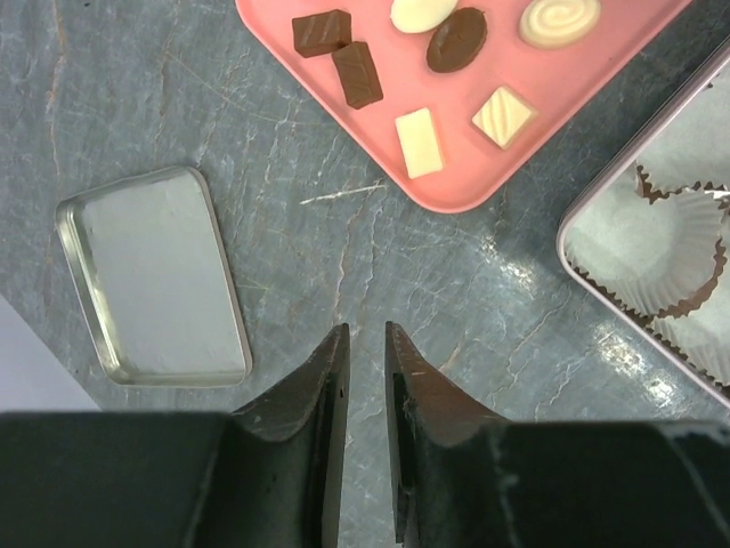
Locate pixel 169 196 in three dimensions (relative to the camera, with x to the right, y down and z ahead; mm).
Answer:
(-166, -65, 366)

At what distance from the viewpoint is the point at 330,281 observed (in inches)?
12.87

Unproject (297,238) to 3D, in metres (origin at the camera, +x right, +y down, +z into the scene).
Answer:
(-0.055, -0.028, 0.329)

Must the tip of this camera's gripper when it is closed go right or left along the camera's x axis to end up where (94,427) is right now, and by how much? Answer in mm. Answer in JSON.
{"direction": "left", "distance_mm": 19}

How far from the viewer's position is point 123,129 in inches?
14.59

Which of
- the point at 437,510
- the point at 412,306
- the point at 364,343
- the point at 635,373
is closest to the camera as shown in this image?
the point at 437,510

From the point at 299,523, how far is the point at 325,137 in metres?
0.27

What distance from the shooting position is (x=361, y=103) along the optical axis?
0.904 ft

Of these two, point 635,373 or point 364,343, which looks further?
point 364,343

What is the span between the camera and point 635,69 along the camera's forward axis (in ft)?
0.74

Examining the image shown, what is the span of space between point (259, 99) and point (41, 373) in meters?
0.44

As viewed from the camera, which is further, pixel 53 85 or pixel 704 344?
pixel 53 85

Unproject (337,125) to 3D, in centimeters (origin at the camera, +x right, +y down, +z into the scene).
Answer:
(-2.3, -10.0, 29.6)

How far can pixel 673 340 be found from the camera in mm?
219

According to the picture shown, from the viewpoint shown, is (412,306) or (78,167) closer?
(412,306)

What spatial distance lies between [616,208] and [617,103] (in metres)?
0.06

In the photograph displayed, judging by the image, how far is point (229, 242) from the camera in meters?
0.35

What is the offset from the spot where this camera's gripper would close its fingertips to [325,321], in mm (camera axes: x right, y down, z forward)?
(-33, 16, 187)

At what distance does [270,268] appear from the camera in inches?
13.58

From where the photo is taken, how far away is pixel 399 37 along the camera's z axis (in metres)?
0.26

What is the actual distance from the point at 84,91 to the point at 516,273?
383 millimetres

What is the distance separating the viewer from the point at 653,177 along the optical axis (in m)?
0.22

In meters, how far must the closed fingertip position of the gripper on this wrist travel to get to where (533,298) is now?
0.16

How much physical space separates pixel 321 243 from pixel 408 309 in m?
0.08

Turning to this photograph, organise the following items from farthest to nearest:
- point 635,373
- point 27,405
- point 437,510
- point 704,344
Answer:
point 27,405, point 635,373, point 704,344, point 437,510

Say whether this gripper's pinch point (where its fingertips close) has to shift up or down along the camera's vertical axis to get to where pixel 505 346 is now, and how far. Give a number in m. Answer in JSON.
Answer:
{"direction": "down", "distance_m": 0.027}

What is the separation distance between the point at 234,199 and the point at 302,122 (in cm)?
8.3
